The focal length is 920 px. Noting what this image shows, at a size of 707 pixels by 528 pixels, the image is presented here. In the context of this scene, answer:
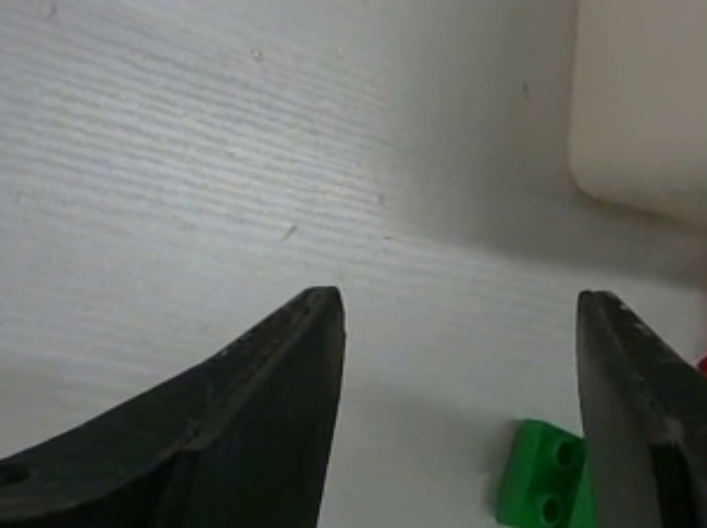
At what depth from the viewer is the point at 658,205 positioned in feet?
0.949

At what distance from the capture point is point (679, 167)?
0.240 m

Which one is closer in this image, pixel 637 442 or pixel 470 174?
pixel 637 442

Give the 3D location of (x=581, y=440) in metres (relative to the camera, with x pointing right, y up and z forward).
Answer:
(0.068, -0.052, 0.268)

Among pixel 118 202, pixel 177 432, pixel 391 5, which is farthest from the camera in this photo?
pixel 391 5

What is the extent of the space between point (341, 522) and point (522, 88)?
13.7 cm

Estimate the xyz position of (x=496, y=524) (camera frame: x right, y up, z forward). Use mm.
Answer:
(43, -77, 272)

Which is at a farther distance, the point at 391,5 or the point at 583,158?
the point at 583,158

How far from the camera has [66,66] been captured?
0.212m

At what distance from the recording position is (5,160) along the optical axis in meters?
0.206

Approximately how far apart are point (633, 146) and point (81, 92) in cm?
14.7

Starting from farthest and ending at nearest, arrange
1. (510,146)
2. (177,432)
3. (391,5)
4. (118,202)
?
1. (510,146)
2. (391,5)
3. (118,202)
4. (177,432)

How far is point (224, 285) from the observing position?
0.230 meters

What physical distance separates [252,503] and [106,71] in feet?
0.466

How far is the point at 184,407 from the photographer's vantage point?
9.9 cm

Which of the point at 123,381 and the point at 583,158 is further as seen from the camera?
the point at 583,158

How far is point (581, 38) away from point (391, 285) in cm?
10.5

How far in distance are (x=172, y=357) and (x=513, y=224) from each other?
10.9cm

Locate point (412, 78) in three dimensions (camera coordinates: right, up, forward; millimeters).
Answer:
(17, 52, 258)

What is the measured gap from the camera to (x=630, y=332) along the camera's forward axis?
11.7 centimetres

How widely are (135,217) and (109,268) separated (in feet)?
0.042

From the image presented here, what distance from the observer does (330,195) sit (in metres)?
0.245

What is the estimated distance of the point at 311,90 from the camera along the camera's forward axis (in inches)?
9.53
